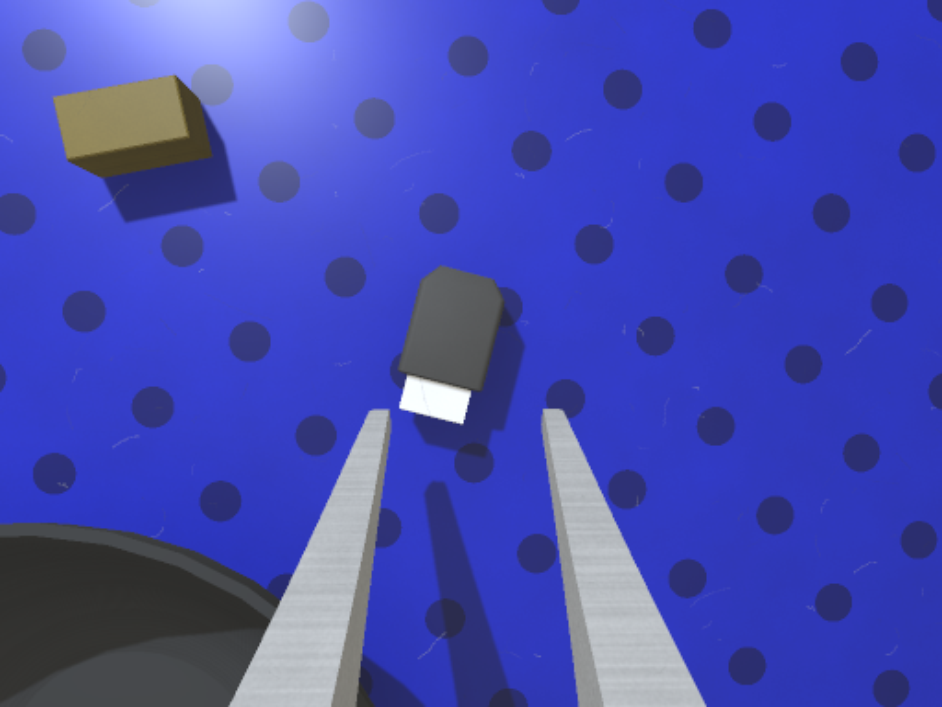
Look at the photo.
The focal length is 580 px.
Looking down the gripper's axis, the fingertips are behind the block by 0.054 m.
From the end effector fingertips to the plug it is 0.025 m.
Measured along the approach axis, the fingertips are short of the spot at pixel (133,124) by 0.054 m.
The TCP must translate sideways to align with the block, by 0.096 m left.
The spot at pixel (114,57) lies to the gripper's left.
